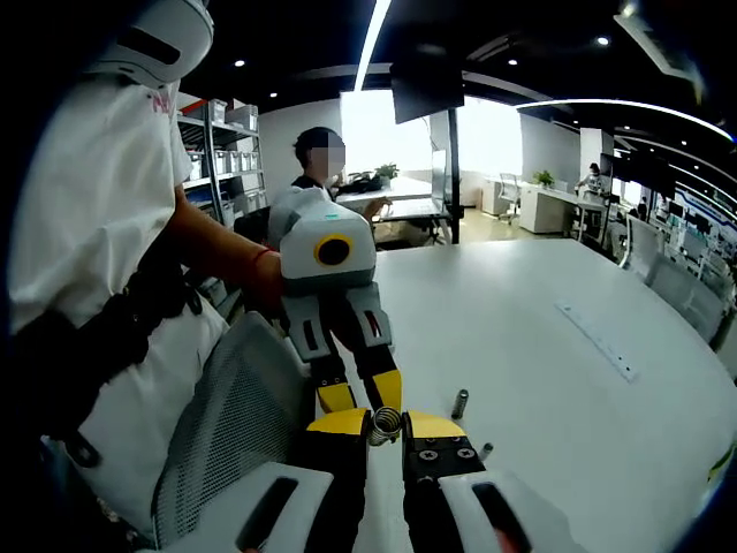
Operator: Am I right that the point at (533, 202) is closer to the camera than the point at (314, 325), or not?
Robot: No.
Operator: In terms of depth, which comes first from the camera: the point at (451, 442) or the point at (489, 236)?
Robot: The point at (451, 442).
Operator: How far into the scene is the point at (282, 305), counting from the camera? [cm] No need to be exact.
Robot: 19 centimeters.
Operator: So how far away from us is the point at (551, 324) in this picture? [cm] No need to be exact.
Robot: 44 centimeters.
Operator: Give me the depth of the point at (501, 202). [cm] No need to be exact.
Robot: 377 centimeters.
Operator: In the actual world, the point at (282, 305) is how far from the point at (314, 325)? [cm] No need to be exact.
Robot: 3 centimeters.
